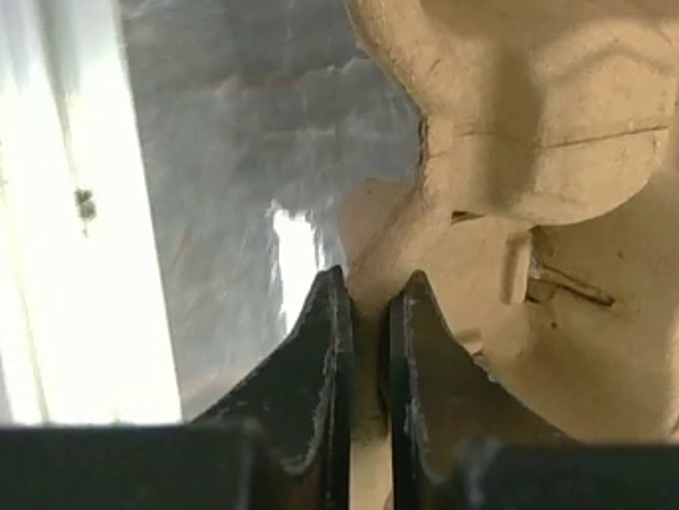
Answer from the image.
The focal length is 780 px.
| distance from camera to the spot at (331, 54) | 255 mm. |
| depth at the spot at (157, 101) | 259 mm. |
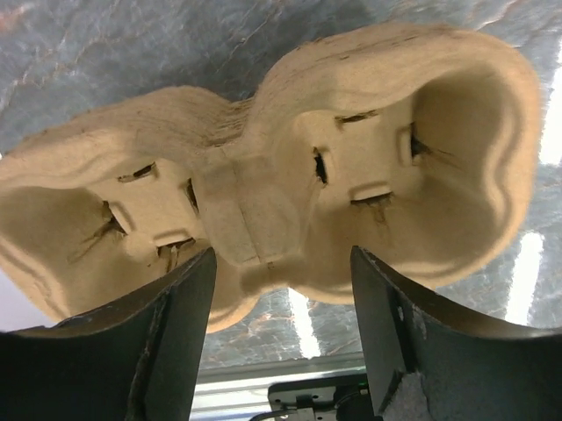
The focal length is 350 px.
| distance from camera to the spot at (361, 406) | 332 mm. |
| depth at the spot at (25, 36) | 200 mm. |
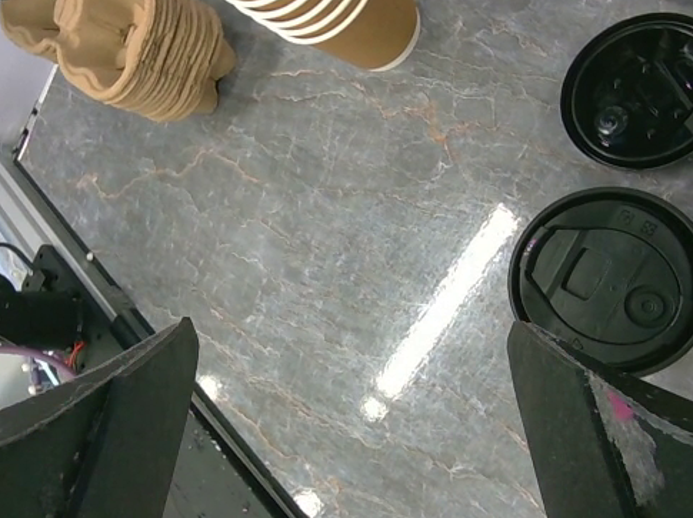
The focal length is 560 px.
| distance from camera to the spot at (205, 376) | 506 mm. |
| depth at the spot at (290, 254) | 463 mm. |
